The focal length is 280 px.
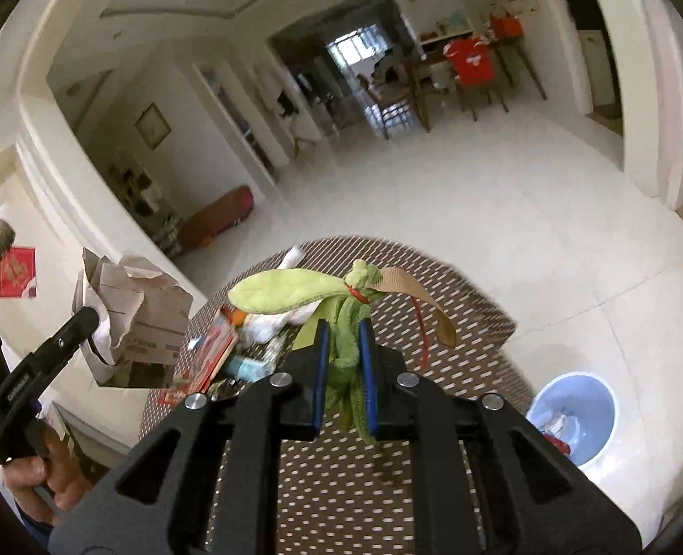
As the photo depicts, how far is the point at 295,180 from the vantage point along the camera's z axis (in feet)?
10.60

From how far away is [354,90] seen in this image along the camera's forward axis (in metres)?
4.20

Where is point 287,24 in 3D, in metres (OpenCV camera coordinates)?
(-0.861, -3.874, 2.870)

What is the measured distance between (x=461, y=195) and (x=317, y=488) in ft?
5.46

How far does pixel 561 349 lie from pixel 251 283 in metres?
1.01

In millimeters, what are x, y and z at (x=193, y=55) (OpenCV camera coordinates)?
(-1952, -2823, 2316)

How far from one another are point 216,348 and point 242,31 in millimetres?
4950

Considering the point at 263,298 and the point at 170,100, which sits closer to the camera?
the point at 263,298

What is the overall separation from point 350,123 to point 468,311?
4610mm

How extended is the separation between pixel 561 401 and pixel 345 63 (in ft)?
17.50

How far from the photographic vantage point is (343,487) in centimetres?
17.9

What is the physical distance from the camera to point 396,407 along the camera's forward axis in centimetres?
7.3

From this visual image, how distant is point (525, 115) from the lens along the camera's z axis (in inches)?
71.84

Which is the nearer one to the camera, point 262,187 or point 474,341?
point 474,341

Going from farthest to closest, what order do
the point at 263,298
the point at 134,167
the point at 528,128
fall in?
1. the point at 134,167
2. the point at 528,128
3. the point at 263,298

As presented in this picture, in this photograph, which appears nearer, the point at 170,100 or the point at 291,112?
the point at 170,100

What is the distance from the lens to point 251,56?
321.9cm

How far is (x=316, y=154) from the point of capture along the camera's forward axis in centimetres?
359.1

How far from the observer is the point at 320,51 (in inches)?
145.46

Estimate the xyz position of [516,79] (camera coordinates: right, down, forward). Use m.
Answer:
(2.151, -2.368, 2.214)

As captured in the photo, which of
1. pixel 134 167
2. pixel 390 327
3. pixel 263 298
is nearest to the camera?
pixel 263 298

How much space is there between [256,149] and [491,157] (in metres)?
3.48

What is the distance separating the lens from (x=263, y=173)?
3355 mm
